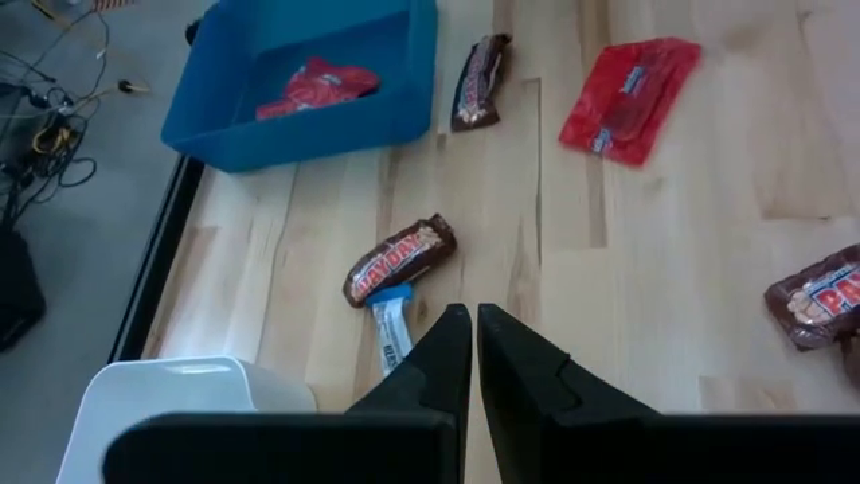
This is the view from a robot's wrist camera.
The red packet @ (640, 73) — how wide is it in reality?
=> about 0.065 metres
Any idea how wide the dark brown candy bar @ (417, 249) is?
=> about 0.033 metres
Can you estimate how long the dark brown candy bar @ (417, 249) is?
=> about 0.092 metres
